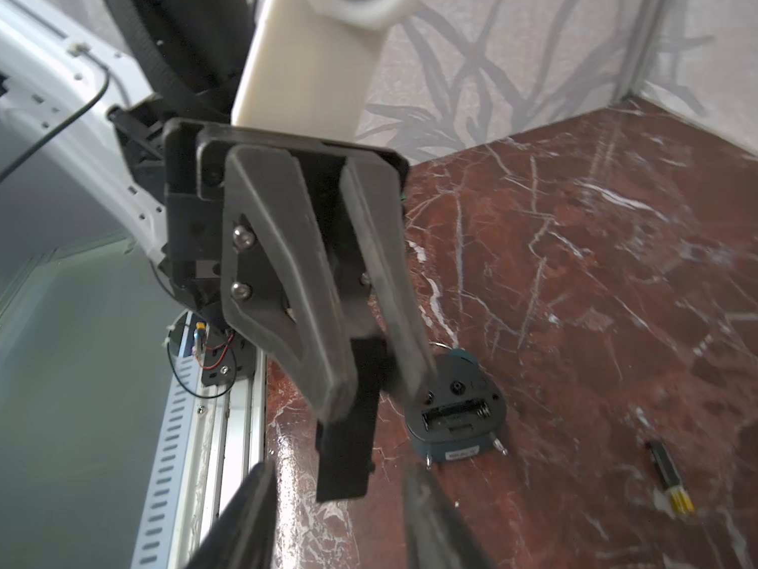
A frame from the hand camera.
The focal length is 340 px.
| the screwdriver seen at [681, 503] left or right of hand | right |
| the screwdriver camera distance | 25.4 cm |
